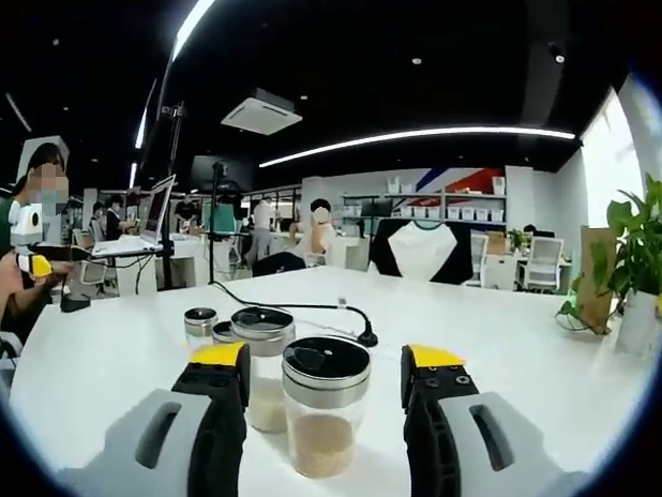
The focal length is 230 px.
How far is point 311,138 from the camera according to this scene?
412.0cm

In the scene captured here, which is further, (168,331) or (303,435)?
(168,331)

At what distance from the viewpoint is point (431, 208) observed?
4648 mm

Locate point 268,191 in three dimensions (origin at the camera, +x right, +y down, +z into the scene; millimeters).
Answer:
(-1488, -1365, 5130)

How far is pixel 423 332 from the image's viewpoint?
40.9 cm

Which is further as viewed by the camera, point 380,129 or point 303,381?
point 380,129

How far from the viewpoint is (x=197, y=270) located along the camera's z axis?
184.9 cm

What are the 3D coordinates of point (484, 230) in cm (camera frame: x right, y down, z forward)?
(311.4, -34.4, 381.4)

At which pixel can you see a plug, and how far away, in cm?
(365, 337), 36.4 cm

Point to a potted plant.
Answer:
(641, 256)

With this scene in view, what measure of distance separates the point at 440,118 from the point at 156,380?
412.6 centimetres

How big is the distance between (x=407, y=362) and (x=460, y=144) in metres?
5.064

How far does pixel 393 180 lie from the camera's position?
5.127 meters

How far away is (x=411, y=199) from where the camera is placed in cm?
497.2

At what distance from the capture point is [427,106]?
105.92 inches

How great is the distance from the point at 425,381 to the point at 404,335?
1.200ft

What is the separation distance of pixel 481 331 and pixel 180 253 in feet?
7.134

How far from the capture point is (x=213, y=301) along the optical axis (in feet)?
1.715
